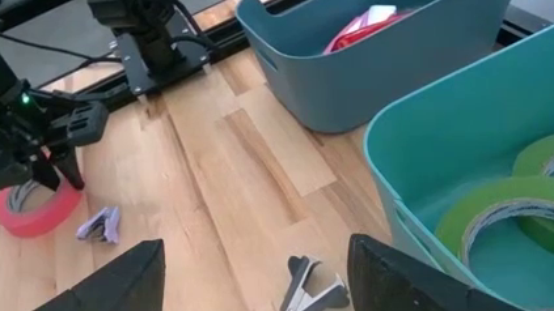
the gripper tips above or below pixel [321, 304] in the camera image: above
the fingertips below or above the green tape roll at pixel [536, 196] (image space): below
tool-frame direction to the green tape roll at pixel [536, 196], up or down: down
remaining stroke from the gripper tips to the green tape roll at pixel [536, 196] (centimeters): 18.4
